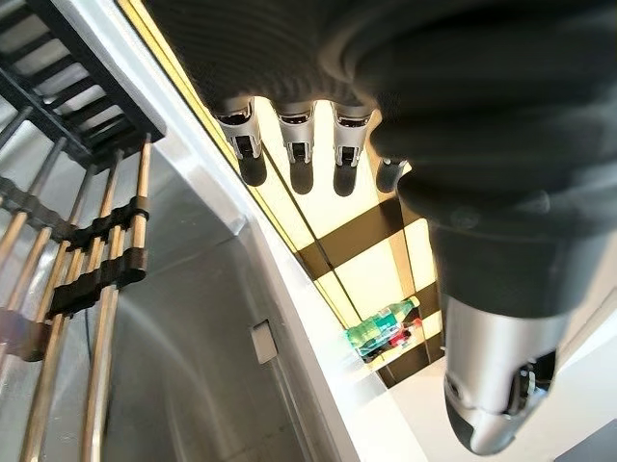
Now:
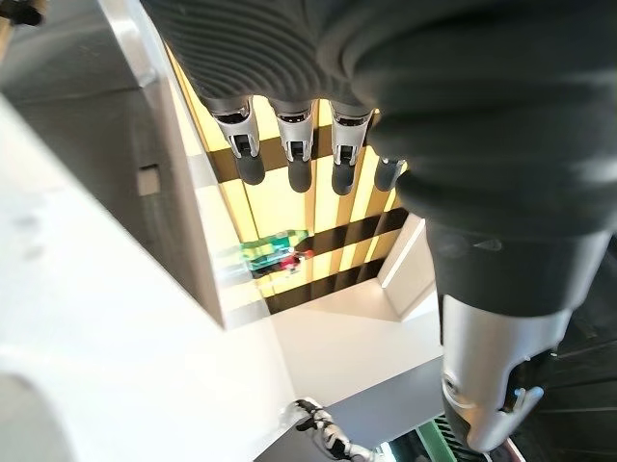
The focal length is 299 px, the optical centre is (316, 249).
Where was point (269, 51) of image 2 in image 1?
on the gripper
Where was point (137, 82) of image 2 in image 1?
[232, 232]
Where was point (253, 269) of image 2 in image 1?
[363, 354]
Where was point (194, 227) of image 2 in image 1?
[323, 398]
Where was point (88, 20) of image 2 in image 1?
[184, 201]
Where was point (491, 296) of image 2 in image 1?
on the gripper
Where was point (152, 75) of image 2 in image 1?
[242, 221]
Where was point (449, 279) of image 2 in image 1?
on the gripper
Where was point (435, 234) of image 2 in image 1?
on the gripper
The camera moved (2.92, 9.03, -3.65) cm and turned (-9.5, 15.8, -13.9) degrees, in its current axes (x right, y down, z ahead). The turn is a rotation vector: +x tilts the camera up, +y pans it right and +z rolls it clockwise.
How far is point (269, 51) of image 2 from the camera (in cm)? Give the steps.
Match in image 1: it moves with the camera, so can't triangulate
Depth ≈ 6.2 cm
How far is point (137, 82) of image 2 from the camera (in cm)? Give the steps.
Match in image 1: (232, 232)
Lens distortion: small
Corrected for the turn = (232, 232) rotated by (9.5, -15.8, 13.9) degrees = (144, 142)
Parallax in y = 142 − 82 = 60 px
Pixels from centre = 142 − 249 = -107 px
Depth = (focal length × move down − pixels from centre × move ahead) ÷ parallax = (299 × 9.03 − (-107) × (-3.65)) ÷ 60 = (2699.97 − 390.55) ÷ 60 = 2309.42 ÷ 60 = 38.5 cm
